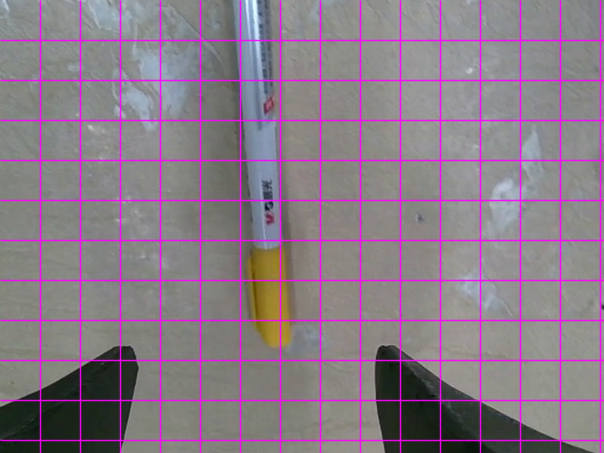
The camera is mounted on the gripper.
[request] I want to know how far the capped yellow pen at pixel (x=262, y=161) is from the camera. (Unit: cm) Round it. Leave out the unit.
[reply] 16
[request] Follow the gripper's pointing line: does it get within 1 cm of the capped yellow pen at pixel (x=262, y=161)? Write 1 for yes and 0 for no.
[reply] 0
